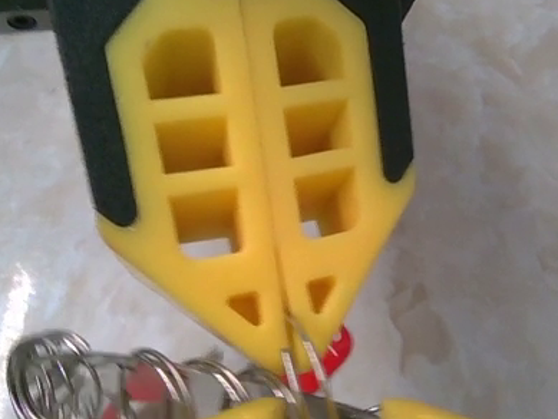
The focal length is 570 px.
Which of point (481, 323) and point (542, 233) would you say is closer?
point (481, 323)

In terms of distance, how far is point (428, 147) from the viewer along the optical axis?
313mm

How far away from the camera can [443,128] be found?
1.051 feet

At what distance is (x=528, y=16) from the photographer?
0.374 metres

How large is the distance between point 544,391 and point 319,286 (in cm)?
20.0

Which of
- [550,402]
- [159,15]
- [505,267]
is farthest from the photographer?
[505,267]

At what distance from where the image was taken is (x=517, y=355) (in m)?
0.253

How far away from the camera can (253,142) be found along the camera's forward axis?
0.088 m

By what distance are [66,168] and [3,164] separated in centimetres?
3.1

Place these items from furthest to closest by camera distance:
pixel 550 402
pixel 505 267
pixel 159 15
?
1. pixel 505 267
2. pixel 550 402
3. pixel 159 15

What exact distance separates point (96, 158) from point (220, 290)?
2.7 centimetres

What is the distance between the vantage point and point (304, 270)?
0.092 metres

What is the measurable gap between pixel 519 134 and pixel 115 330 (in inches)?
9.59

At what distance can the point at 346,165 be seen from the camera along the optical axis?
0.092m

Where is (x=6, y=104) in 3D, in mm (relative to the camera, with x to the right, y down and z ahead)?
(-146, -57, 318)

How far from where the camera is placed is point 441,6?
14.77 inches

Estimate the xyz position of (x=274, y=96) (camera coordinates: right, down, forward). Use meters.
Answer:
(-0.001, -0.017, 0.088)

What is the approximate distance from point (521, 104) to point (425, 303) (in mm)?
151

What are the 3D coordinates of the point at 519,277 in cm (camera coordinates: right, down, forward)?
(12.1, 3.4, 27.3)

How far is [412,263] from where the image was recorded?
10.85 inches

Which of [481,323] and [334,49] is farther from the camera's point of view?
[481,323]

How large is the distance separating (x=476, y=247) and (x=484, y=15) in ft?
0.597

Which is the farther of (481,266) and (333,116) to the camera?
(481,266)
